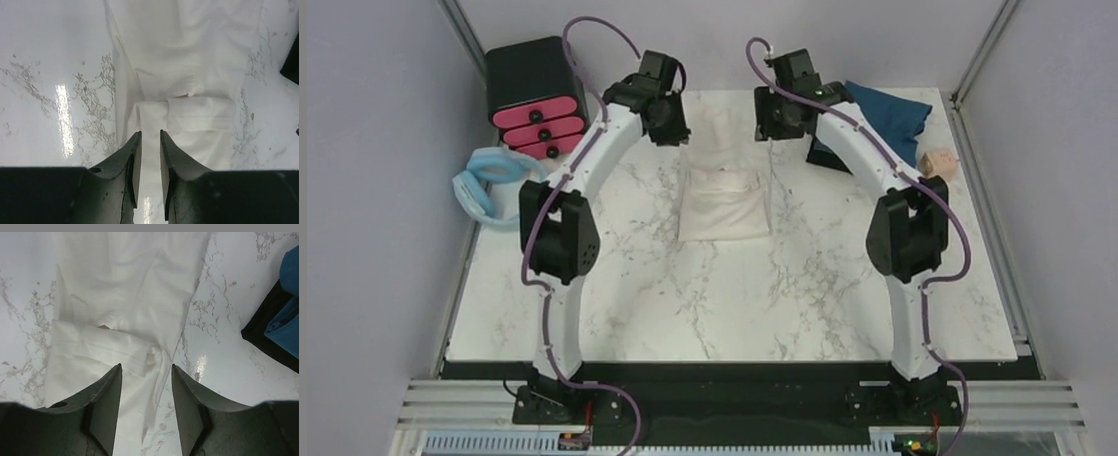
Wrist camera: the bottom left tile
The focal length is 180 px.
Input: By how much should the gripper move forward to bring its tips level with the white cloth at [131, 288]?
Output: 7 inches
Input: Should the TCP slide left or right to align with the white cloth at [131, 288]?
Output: left
